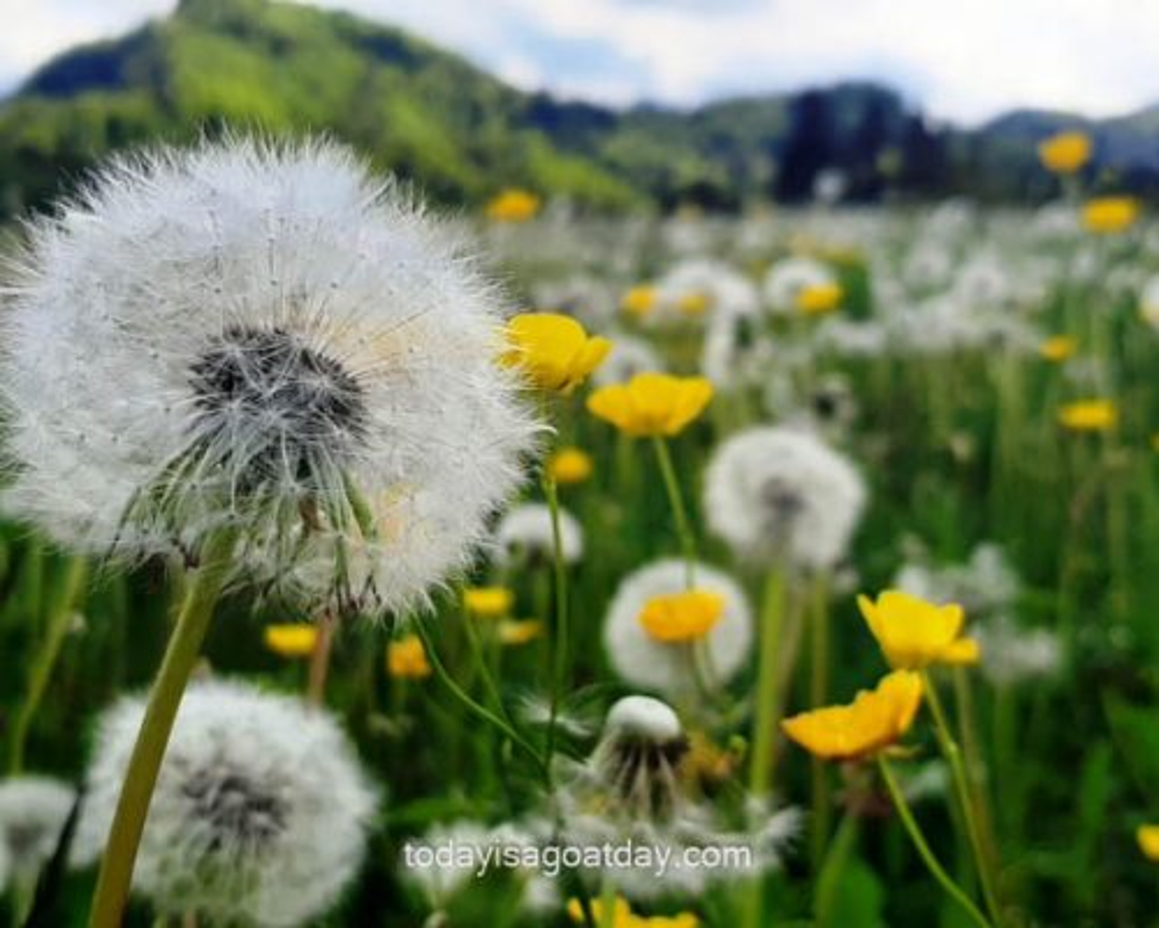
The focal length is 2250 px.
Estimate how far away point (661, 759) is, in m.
0.381
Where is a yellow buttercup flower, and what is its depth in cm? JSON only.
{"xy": [861, 720], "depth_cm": 36.3}
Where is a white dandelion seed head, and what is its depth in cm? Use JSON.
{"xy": [782, 497], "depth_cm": 68.2}
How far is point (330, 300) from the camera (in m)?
0.337
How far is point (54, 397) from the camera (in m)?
0.333
